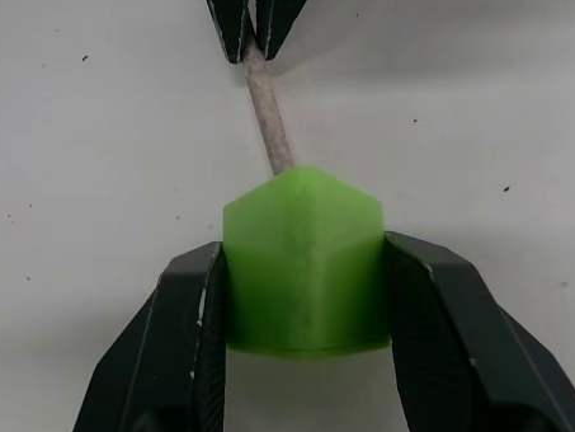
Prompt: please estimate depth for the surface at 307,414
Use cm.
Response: I'd estimate 8.4 cm.

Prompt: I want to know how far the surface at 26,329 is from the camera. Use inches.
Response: Approximately 3.8 in.

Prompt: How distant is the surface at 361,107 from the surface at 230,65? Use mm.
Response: ~30 mm

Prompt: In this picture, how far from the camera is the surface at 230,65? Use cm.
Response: Estimated at 10.9 cm.

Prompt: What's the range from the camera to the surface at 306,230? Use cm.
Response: The surface at 306,230 sits about 7.9 cm away.

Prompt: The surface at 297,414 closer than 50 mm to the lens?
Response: nope

